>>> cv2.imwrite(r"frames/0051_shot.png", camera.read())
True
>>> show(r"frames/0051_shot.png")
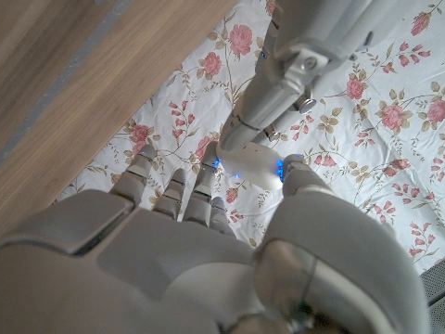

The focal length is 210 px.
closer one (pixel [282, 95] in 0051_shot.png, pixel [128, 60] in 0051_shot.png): pixel [282, 95] in 0051_shot.png
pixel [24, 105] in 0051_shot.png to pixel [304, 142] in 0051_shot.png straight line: 57.0 centimeters
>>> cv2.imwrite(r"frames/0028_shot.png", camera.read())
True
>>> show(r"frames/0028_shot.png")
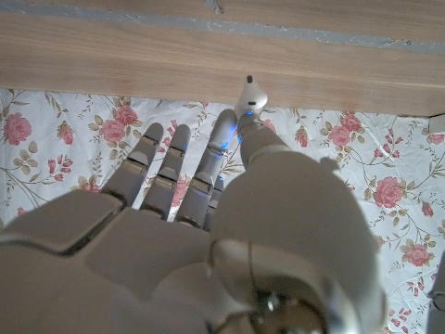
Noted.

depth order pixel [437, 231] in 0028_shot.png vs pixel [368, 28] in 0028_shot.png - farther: pixel [437, 231] in 0028_shot.png
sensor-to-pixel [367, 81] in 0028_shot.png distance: 40.2 centimeters
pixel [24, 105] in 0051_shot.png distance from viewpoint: 26.7 centimeters
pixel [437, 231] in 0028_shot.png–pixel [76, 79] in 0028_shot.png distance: 95.9 centimeters
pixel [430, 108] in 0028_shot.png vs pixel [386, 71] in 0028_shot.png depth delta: 19.7 centimeters
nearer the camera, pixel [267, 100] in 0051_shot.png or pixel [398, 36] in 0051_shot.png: pixel [267, 100] in 0051_shot.png
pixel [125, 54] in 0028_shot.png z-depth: 29.3 centimeters
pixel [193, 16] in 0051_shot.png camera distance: 41.1 centimeters
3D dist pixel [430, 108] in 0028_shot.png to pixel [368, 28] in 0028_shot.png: 45.8 centimeters
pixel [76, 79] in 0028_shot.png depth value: 37.1 centimeters
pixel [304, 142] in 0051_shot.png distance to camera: 56.7 centimeters
